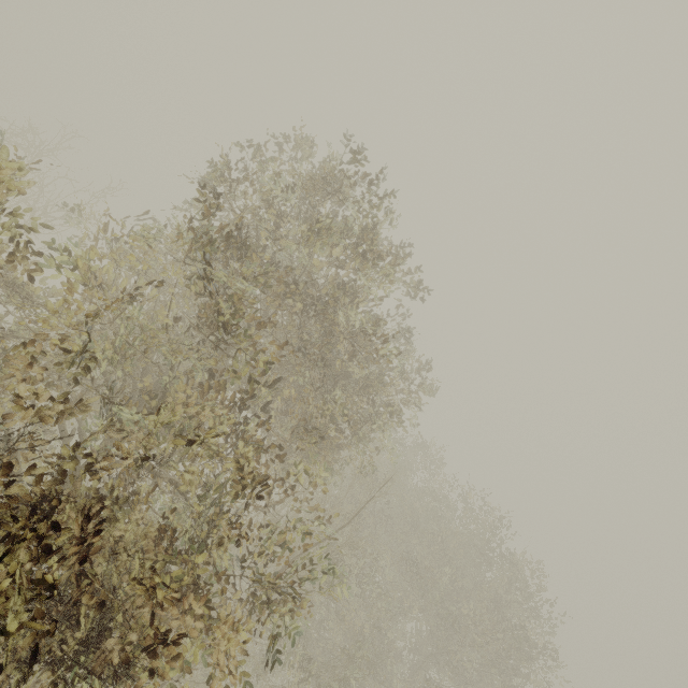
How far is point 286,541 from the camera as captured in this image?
14.6 ft

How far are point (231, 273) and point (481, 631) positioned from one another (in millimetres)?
15604

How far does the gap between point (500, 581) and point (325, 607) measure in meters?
7.87

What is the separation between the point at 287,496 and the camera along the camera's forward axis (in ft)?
16.9

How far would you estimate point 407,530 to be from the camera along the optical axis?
49.6 ft

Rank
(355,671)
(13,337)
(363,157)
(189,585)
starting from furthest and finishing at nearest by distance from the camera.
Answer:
(355,671) > (13,337) > (363,157) > (189,585)

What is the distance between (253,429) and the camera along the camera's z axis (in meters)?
5.29

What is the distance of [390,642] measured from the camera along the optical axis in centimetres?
1378

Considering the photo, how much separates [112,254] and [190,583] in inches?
181

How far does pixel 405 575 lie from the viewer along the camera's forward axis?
1546cm

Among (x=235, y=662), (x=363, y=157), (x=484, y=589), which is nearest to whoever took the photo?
(x=235, y=662)

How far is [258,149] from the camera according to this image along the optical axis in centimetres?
650

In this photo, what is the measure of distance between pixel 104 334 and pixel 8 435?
2801 mm

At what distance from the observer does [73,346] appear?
3287mm

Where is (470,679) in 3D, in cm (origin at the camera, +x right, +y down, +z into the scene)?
(463, 1231, 1260)

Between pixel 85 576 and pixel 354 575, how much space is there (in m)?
11.3

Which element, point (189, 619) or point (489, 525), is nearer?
point (189, 619)

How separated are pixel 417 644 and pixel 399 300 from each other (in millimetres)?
15824

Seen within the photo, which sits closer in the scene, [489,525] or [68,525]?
[68,525]

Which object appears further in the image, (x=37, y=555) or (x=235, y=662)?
(x=235, y=662)

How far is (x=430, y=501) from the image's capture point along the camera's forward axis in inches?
641

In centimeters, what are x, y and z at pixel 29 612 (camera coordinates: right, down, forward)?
(-189, 161, 207)

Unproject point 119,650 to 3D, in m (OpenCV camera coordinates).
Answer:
(-1.80, 2.47, 2.77)
